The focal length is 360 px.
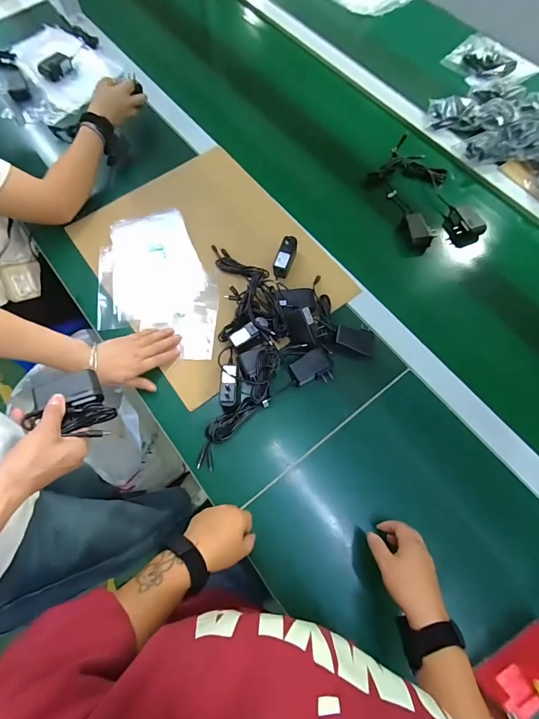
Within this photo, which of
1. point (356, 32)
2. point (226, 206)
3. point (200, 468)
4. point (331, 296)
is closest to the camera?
point (200, 468)

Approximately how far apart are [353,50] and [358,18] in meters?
0.087

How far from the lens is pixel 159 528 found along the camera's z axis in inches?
30.85

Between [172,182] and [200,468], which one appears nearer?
[200,468]

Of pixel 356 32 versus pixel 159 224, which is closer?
pixel 159 224

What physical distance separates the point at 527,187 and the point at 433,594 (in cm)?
85.0

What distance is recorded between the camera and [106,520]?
64.5 centimetres

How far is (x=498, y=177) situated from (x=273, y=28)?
79.6 centimetres

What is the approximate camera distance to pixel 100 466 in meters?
1.065

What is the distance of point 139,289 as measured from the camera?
695 millimetres

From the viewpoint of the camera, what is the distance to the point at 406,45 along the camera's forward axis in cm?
97.4

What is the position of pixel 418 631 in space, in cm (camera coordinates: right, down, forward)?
(16.1, 29.3, 39.2)

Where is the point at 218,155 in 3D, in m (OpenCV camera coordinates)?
(-0.114, -0.458, 0.816)

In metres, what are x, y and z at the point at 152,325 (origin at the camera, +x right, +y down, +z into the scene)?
(-0.217, -0.063, 0.671)

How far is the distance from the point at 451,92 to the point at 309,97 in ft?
1.361

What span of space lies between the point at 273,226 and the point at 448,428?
1.710 ft

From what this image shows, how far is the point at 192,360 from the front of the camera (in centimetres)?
64.4

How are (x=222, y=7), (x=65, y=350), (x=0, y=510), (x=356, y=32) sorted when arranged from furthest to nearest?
(x=222, y=7) → (x=356, y=32) → (x=65, y=350) → (x=0, y=510)

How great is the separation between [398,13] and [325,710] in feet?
4.683

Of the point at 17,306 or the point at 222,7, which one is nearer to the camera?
the point at 17,306

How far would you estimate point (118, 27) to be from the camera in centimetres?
166.0

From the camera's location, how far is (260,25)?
3.508ft

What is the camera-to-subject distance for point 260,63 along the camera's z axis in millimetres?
1161
